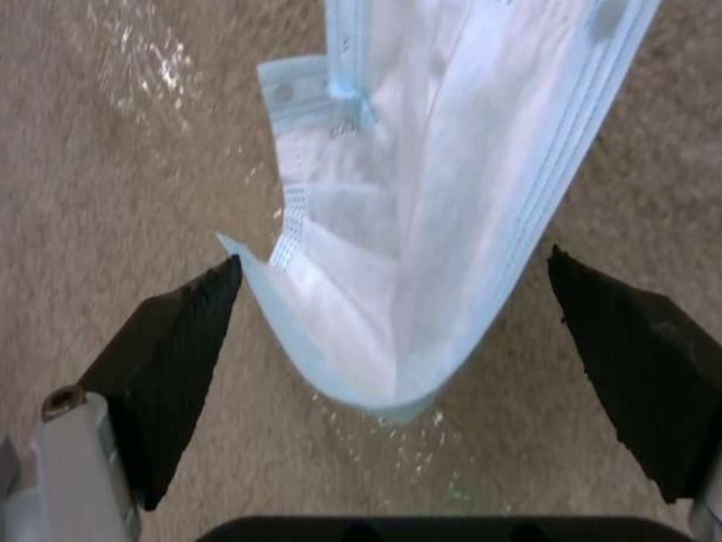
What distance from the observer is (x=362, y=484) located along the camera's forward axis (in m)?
0.151

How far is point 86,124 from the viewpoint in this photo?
173 millimetres

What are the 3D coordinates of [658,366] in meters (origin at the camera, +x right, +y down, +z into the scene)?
(0.062, 0.015, 0.078)

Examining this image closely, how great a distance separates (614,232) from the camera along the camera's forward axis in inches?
4.51

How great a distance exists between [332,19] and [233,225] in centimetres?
7.3

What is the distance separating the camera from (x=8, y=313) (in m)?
0.206

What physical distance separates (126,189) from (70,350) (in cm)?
7.6

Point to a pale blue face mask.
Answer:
(428, 183)

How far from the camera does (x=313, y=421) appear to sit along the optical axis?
0.508 ft

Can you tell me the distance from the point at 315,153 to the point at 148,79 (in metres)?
0.080

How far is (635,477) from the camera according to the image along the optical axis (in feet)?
0.396

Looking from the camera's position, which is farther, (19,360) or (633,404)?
(19,360)

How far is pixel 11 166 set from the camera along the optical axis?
0.628 ft

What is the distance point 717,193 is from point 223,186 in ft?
0.540

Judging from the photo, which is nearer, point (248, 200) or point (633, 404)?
point (633, 404)

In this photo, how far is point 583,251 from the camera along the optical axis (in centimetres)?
11.9

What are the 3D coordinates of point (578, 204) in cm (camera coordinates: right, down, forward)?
(6.8, -1.6, 11.7)

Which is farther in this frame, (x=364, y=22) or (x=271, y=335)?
(x=271, y=335)
